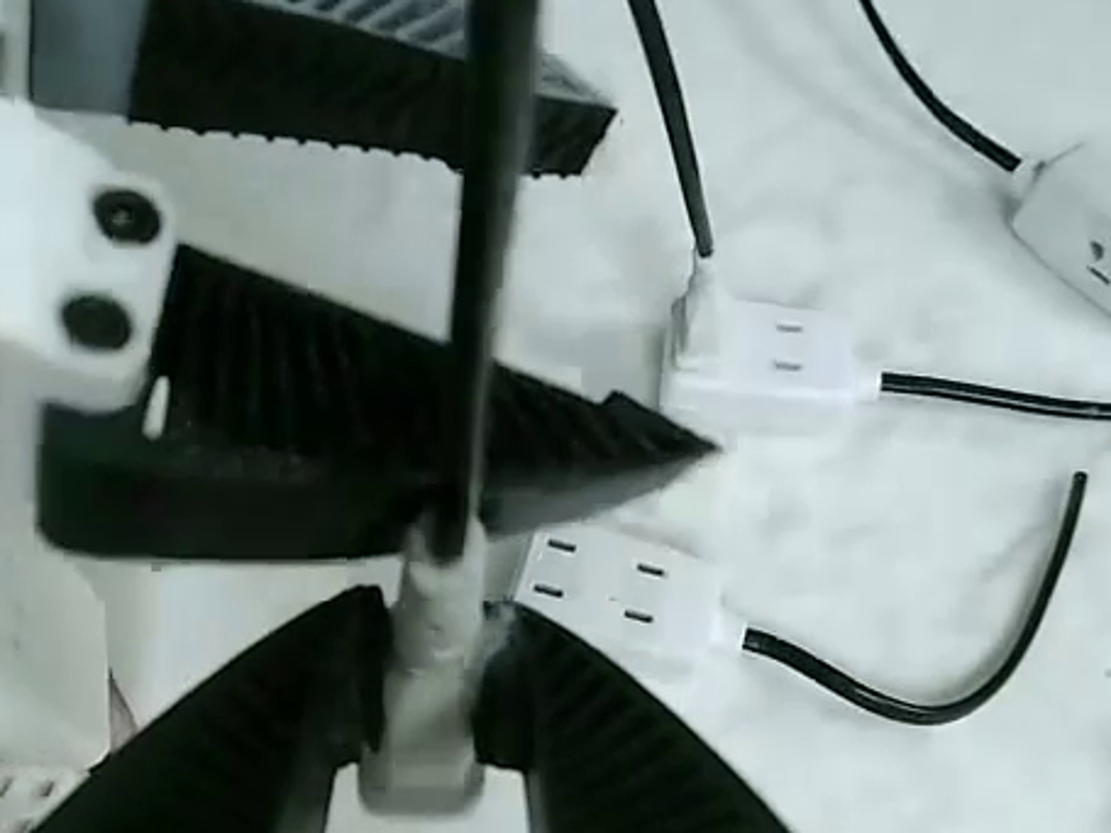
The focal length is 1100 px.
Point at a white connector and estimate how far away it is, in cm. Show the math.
Pixel: (748, 367)
Edge pixels: (673, 335), (848, 409)
Size in pixels = sqrt((848 - 673)**2 + (409 - 335)**2) = 190 px
True size ~ 5.1 cm
Depth = focal length * true size / size in pixels = 1100 * 5.1 / 190 = 29.5 cm
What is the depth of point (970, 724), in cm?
26.1
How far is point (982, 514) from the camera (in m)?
0.284
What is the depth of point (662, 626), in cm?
26.2
